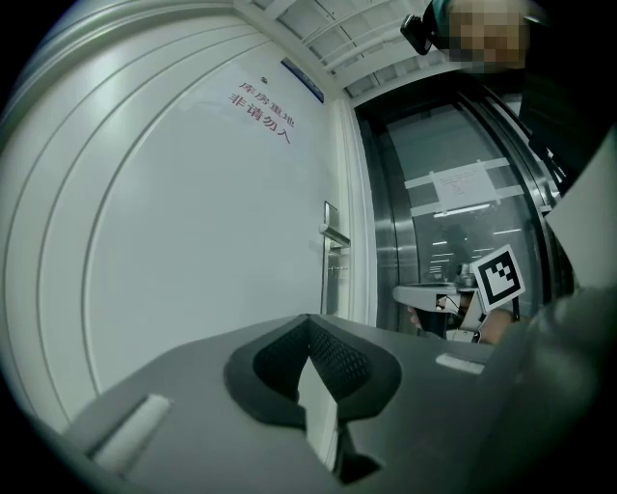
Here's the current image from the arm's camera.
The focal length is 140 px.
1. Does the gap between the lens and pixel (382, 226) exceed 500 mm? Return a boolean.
true
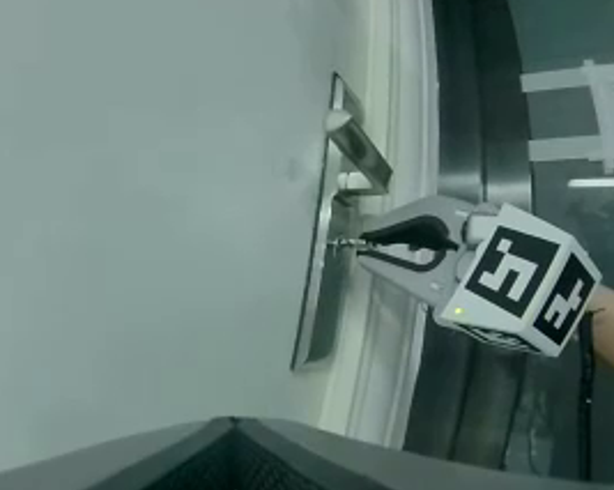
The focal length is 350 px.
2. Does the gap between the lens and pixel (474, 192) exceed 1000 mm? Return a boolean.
false
